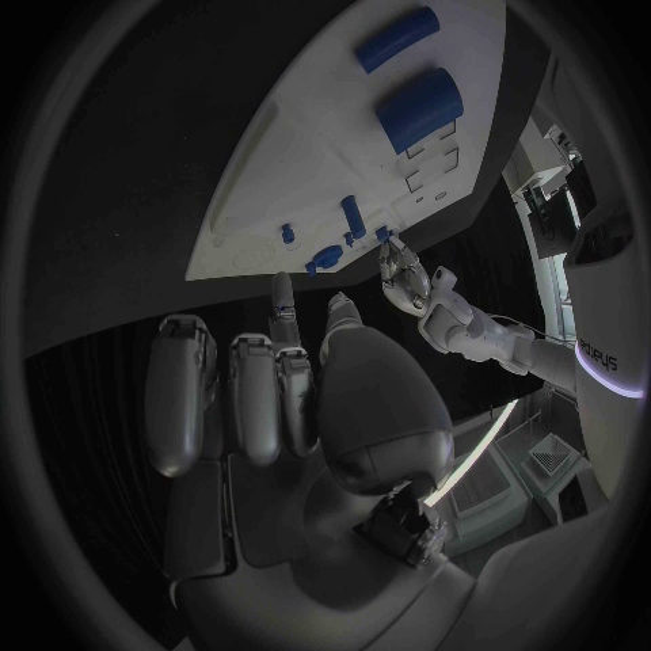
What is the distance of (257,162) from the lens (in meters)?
0.100

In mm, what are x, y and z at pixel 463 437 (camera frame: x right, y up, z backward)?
(1591, -1011, -1523)

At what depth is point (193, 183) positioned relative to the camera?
4.23 inches

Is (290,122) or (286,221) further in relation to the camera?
(286,221)

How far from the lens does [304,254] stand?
0.315 meters

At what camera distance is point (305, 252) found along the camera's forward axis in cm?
31.0

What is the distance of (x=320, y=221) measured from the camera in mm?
206

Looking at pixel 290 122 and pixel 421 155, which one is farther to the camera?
pixel 421 155

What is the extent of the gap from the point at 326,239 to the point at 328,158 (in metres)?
0.172

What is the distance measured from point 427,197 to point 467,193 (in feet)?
0.441

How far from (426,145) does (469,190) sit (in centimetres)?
24.0

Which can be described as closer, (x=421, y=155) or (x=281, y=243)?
(x=421, y=155)

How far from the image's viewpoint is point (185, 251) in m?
0.171

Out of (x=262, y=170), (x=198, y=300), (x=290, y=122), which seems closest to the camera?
(x=290, y=122)

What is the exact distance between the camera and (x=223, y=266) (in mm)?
229

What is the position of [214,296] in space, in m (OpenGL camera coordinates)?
(-0.208, 0.045, -0.322)

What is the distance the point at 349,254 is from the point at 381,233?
4.39 inches

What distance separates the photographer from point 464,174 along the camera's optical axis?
194 millimetres

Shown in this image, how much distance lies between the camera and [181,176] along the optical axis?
96 millimetres

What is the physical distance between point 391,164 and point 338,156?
78 millimetres

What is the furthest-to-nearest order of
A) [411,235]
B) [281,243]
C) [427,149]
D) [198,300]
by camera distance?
[411,235]
[198,300]
[281,243]
[427,149]

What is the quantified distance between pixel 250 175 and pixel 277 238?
0.309 ft

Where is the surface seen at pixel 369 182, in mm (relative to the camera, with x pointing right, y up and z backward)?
(57, 134, -185)
